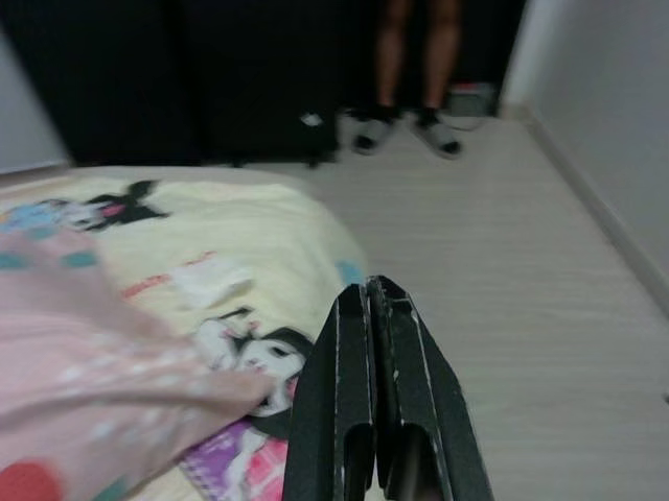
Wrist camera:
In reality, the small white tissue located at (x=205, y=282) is 9.3 centimeters wide.
